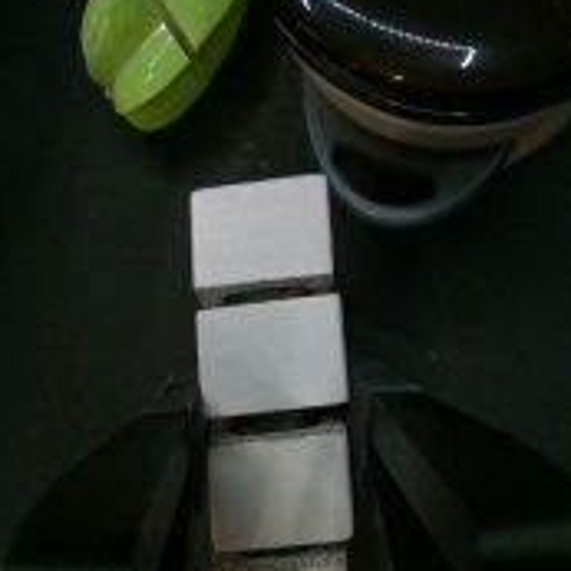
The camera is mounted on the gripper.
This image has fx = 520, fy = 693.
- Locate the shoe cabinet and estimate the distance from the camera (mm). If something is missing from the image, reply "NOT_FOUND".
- NOT_FOUND
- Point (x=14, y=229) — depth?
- Somewhere near 216 millimeters.
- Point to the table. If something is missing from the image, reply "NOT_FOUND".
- (x=24, y=331)
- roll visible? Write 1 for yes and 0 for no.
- 0
